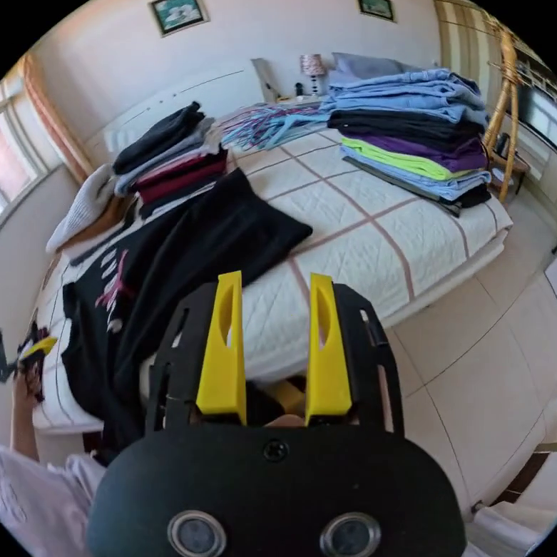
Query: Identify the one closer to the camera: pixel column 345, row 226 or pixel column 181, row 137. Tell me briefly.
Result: Pixel column 345, row 226, it seems.
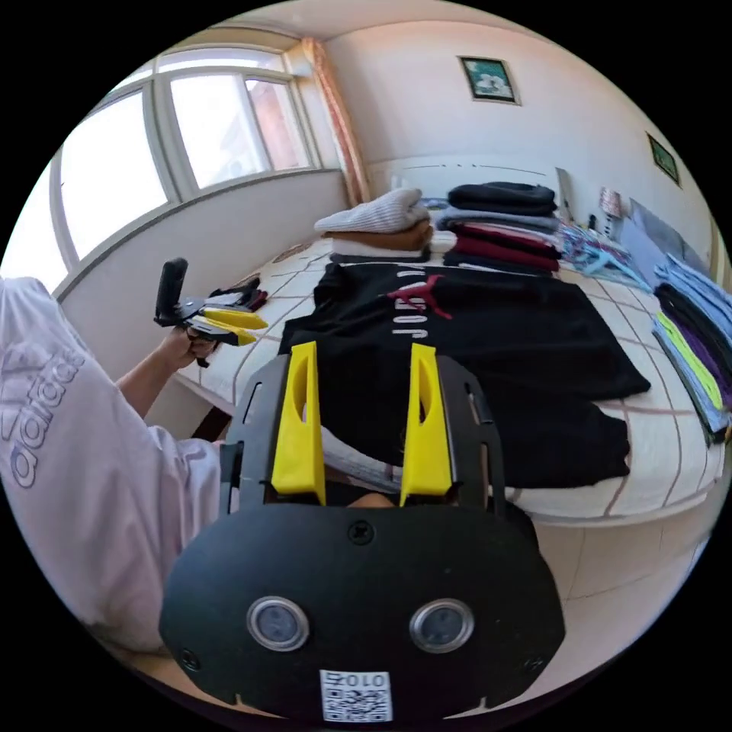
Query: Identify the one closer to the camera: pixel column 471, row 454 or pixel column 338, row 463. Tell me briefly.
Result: Pixel column 471, row 454, it seems.
